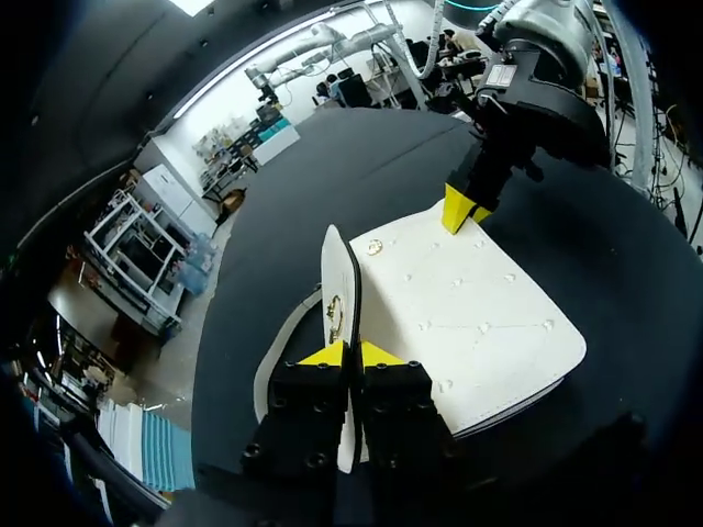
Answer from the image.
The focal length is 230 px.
Question: What distance is the spot at (x=226, y=159) from the camera at?
A. 224.7 cm B. 434.4 cm
Answer: B

Question: Which is closest to the camera between the spot at (x=537, y=212) and the spot at (x=509, y=366)?
A. the spot at (x=509, y=366) B. the spot at (x=537, y=212)
Answer: A

Question: I want to know how far the spot at (x=158, y=219) is from the camera.
A. 310.0 cm B. 179.0 cm
Answer: A

Question: distance camera the spot at (x=268, y=226)
A. 34.3 cm B. 51.7 cm
Answer: B

